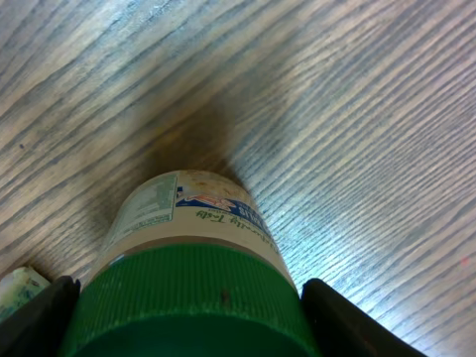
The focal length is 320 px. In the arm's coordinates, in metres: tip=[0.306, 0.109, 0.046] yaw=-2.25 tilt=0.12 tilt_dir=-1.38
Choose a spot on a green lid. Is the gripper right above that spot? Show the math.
Green lid: pixel (186, 298)
Spot straight below the gripper: (191, 214)
Offset right in the picture ≈ -0.006 m
Offset up in the picture ≈ 0.021 m (measured in the arm's xy plane; from this camera angle, the point appears below the landing spot)
Picture right, in the arm's axes = (cos(yaw), sin(yaw)) = (cos(-2.25), sin(-2.25)) = (-0.628, -0.778)
Picture up, in the arm's axes = (-sin(yaw), cos(yaw)) = (0.778, -0.628)
Move = offset right · picture right + offset up · picture up = -0.006 · (-0.628, -0.778) + 0.021 · (0.778, -0.628) = (0.020, -0.009) m
Target = tip + move = (0.306, 0.109) + (0.020, -0.009) = (0.326, 0.100) m
Length of the move = √(0.020² + (-0.009)²) = 0.022 m
Lined up (within 0.02 m)? 0.022 ≥ 0.02, so no
